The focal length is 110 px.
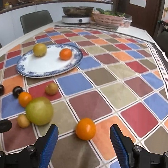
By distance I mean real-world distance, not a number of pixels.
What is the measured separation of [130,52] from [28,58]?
15.59 inches

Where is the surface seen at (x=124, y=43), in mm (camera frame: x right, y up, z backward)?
(199, 209, -515)

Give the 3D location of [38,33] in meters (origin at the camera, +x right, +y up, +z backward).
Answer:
(-0.283, 0.324, -0.617)

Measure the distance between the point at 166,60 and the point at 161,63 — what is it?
6.6 centimetres

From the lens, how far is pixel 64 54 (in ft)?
1.077

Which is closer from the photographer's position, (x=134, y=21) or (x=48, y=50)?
(x=48, y=50)

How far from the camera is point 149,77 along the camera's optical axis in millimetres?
308

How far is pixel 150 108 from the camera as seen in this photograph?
219 mm

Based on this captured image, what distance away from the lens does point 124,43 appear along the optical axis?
0.511m

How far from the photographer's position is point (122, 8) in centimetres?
181.8

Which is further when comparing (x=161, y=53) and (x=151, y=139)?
(x=161, y=53)

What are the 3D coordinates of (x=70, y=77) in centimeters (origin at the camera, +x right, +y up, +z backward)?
(-3.4, 1.5, -28.3)

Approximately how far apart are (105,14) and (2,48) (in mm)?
652

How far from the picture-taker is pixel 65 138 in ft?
0.543

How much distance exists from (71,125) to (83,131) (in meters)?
0.038

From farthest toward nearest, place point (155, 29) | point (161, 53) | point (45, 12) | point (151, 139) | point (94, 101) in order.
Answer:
1. point (155, 29)
2. point (45, 12)
3. point (161, 53)
4. point (94, 101)
5. point (151, 139)

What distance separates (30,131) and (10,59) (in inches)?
13.08

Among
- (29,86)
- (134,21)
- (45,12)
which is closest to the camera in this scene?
(29,86)

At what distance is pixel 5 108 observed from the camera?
201 millimetres

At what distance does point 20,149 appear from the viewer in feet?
0.464

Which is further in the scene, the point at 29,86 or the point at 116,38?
the point at 116,38

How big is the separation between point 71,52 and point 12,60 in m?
0.234

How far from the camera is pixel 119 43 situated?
1.652ft
